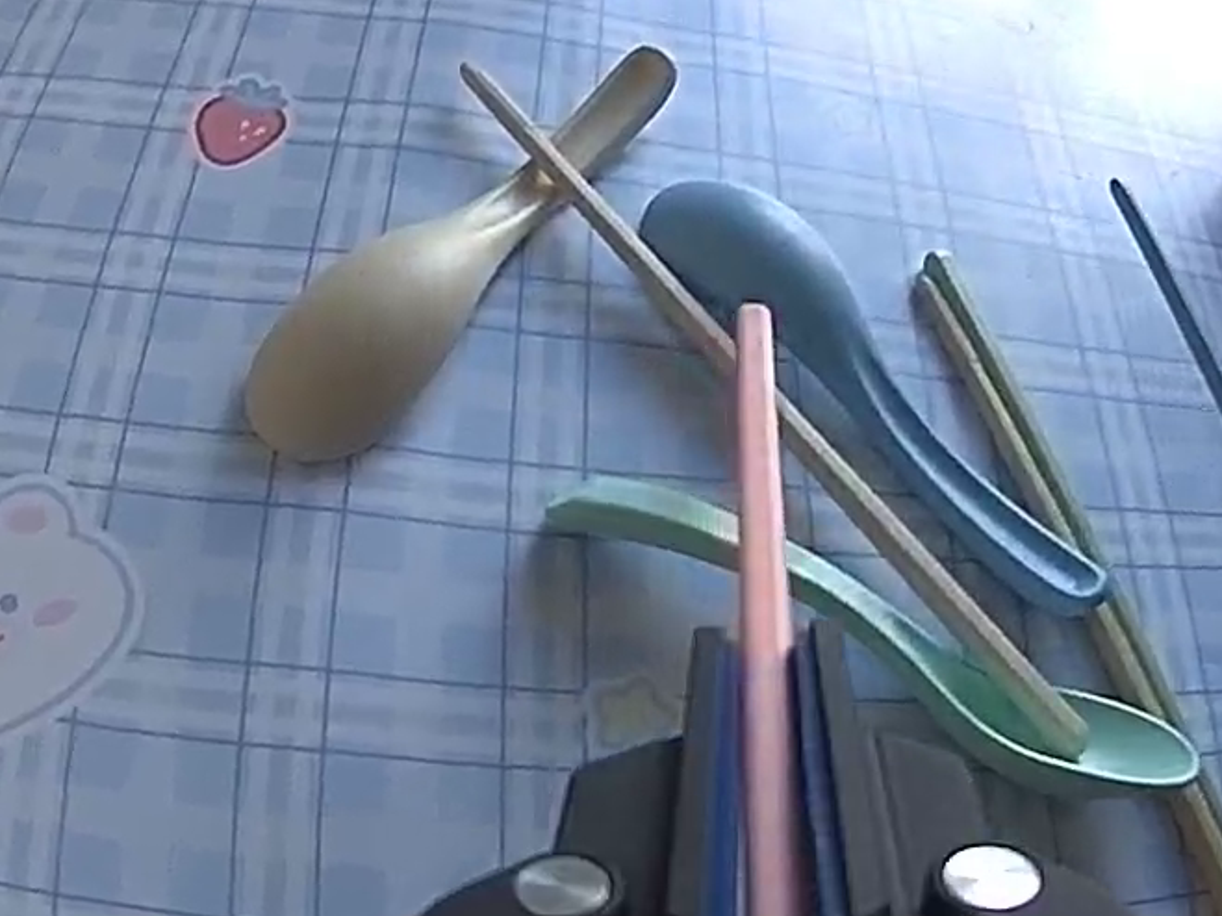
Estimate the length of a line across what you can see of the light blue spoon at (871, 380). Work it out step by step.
Physical size ~ 14.4 cm
Opposite edges: (676, 184), (1095, 604)
Apparent size = sqrt((1095 - 676)**2 + (604 - 184)**2) = 593 px
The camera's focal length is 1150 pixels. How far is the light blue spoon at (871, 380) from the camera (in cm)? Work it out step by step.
Distance = focal length * physical size / apparent size = 1150 * 14.4 / 593 = 27.9 cm
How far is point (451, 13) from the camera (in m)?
0.313
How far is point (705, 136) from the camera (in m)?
0.317
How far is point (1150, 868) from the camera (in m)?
0.237
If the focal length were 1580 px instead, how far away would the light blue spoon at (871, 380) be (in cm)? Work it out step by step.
Distance = focal length * physical size / apparent size = 1580 * 14.4 / 593 = 38.4 cm
